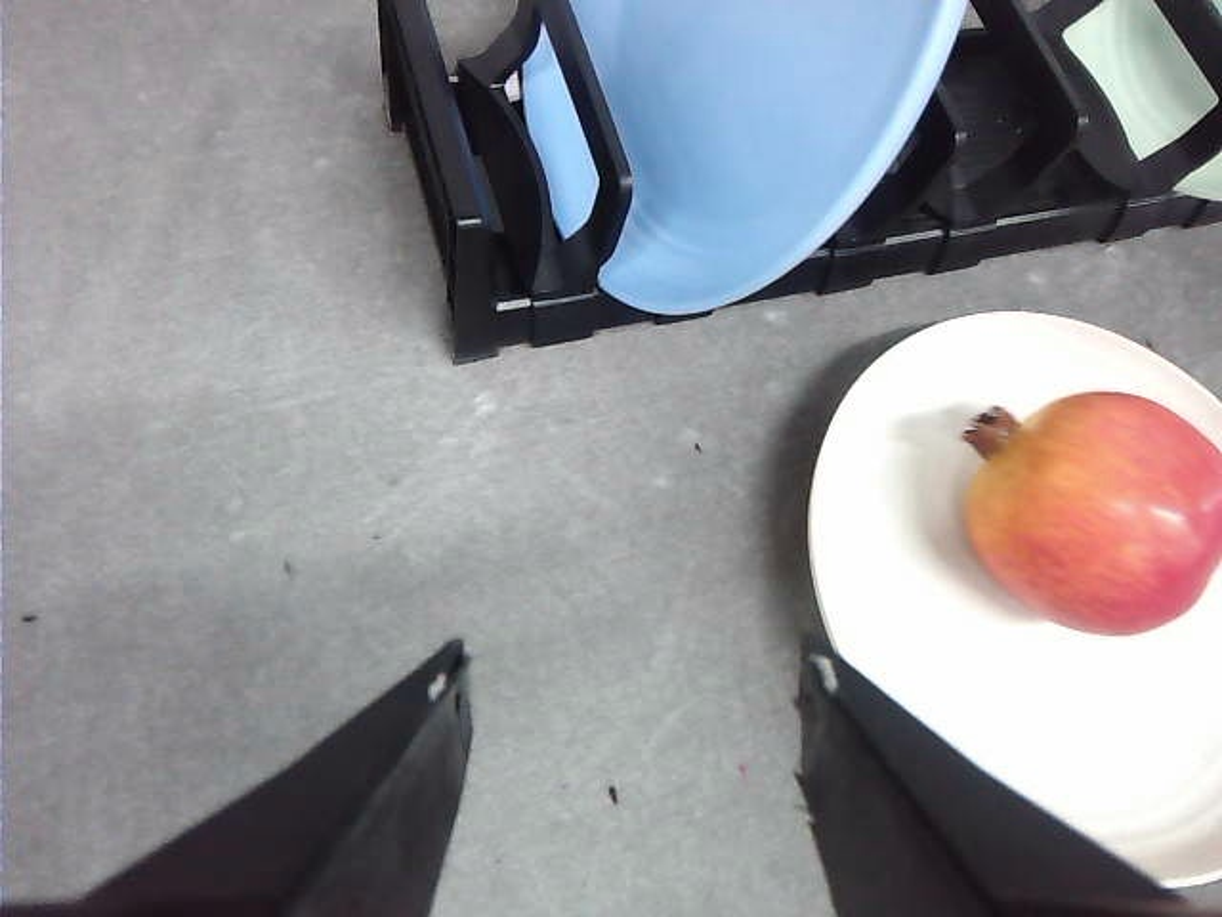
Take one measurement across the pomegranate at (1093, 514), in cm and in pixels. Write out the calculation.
Actual size ≈ 7.5 cm
Endpoints: (1093, 392), (1093, 631)
Size in pixels = 631 - 392 = 239 px
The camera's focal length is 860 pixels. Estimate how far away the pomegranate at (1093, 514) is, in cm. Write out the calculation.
Distance = focal length × actual size / size in pixels = 860 × 7.5 / 239 = 27.0 cm
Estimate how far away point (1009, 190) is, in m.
0.363
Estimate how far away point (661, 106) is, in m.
0.322
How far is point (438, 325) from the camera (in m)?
0.325
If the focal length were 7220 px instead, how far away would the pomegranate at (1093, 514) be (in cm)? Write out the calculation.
Distance = focal length × actual size / size in pixels = 7220 × 7.5 / 239 = 226.6 cm
